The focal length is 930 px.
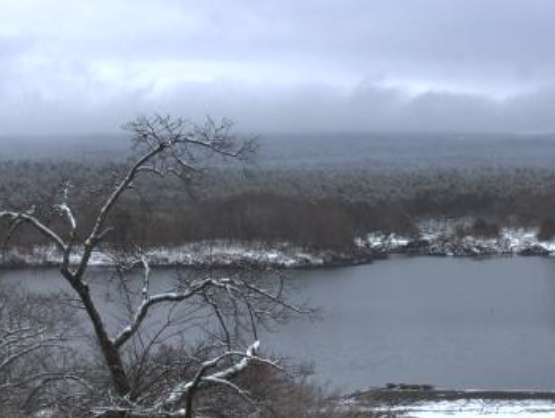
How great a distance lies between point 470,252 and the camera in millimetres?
79216

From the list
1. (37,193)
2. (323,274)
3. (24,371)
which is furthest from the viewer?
(323,274)

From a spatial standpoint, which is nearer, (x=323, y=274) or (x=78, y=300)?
(x=78, y=300)

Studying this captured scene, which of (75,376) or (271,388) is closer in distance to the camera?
(75,376)

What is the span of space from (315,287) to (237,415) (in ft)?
160

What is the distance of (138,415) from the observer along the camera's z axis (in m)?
5.75

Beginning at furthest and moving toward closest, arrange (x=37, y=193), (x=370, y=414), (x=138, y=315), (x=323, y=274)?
1. (x=323, y=274)
2. (x=370, y=414)
3. (x=37, y=193)
4. (x=138, y=315)

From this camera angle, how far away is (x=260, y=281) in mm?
6591

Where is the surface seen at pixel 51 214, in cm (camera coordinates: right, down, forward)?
(-158, 3, 662)

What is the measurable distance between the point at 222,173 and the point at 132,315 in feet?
5.25

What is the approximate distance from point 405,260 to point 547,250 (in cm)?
1232

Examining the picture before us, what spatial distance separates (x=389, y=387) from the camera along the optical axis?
2806 cm

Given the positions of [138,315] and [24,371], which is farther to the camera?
[24,371]

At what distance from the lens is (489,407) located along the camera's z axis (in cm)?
2415

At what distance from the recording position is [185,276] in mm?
6880

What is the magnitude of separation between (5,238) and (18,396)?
207 inches

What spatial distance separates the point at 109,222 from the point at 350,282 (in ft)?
170

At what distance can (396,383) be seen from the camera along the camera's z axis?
95.2ft

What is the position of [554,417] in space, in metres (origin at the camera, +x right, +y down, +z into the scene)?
(6.66, 5.00, 22.37)

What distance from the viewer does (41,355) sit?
1432 centimetres

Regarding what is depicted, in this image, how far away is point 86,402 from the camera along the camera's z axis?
6.29 m

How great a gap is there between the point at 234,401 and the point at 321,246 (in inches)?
2787

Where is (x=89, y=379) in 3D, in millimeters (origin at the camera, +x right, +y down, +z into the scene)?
(-1501, 1354, 7673)
